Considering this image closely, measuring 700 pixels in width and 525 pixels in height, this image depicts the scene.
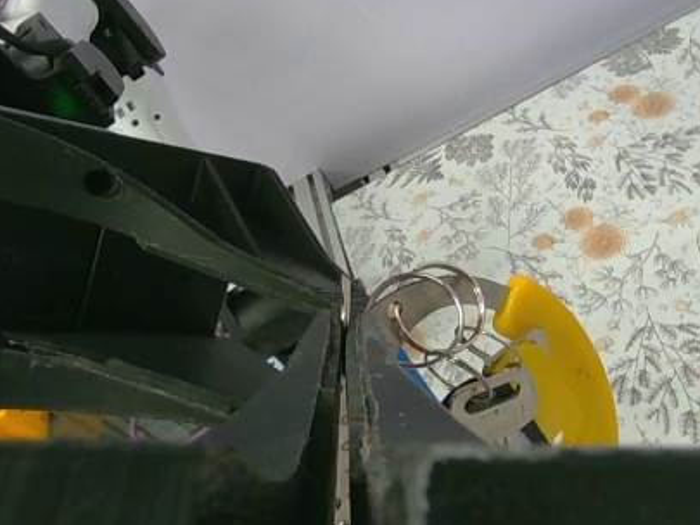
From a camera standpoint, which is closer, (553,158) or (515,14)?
(553,158)

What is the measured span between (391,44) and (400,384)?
0.73 m

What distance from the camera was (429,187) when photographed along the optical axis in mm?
761

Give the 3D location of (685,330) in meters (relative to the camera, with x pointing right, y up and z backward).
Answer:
(0.259, -0.053, -0.522)

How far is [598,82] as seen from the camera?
74.4 centimetres

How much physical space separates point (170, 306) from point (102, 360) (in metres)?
0.04

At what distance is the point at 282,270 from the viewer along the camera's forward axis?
0.595 ft

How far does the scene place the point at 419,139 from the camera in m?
0.87

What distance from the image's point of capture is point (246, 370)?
0.21m

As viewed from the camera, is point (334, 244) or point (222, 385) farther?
point (334, 244)

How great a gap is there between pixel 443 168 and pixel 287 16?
24.3cm

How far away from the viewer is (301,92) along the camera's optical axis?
2.626 feet

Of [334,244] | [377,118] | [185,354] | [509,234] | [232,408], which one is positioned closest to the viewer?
[232,408]

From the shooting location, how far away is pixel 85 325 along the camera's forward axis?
0.691 feet

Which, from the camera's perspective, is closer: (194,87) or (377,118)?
(194,87)

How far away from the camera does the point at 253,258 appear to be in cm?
17.9

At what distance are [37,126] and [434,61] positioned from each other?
0.69 m

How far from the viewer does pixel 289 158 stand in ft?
2.81

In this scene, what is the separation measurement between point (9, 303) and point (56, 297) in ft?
0.04

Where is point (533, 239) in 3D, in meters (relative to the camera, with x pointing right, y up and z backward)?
(0.175, 0.023, -0.648)

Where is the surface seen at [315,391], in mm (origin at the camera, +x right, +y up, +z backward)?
(-5, -18, -96)

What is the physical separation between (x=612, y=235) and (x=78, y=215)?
1.737ft

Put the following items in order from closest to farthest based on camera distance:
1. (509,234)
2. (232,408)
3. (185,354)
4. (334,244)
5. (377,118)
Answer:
(232,408)
(185,354)
(509,234)
(334,244)
(377,118)
